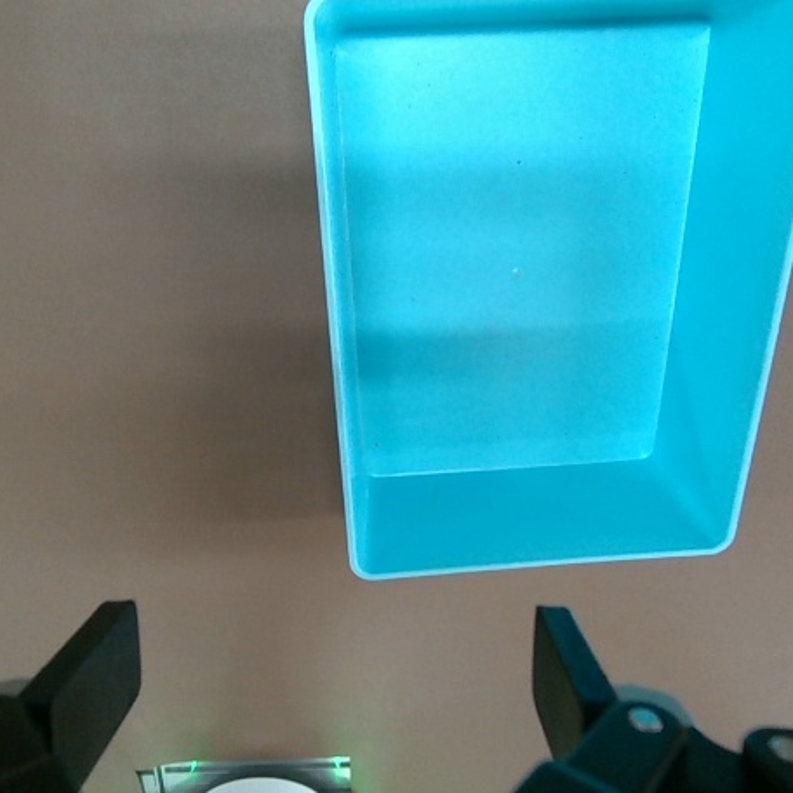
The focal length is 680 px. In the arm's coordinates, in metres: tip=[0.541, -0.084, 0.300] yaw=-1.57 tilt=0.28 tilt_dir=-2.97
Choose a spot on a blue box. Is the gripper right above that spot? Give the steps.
Blue box: pixel (739, 273)
Spot straight below the gripper: (341, 346)
Gap right in the image ≈ 0.229 m
Gap up in the image ≈ 0.024 m
Image right, in the arm's axes = (cos(yaw), sin(yaw)) = (cos(-1.57), sin(-1.57)) = (0.001, -1.000)
Image up, in the arm's axes = (-sin(yaw), cos(yaw)) = (1.000, 0.001)
Move = gap right × image right + gap up × image up = 0.229 × (0.001, -1.000) + 0.024 × (1.000, 0.001) = (0.024, -0.229) m
Target = tip + move = (0.541, -0.084) + (0.024, -0.229) = (0.565, -0.313) m
Distance to move = √(0.024² + (-0.229)²) = 0.230 m
Lined up (within 0.02 m)? 0.230 ≥ 0.02, so no
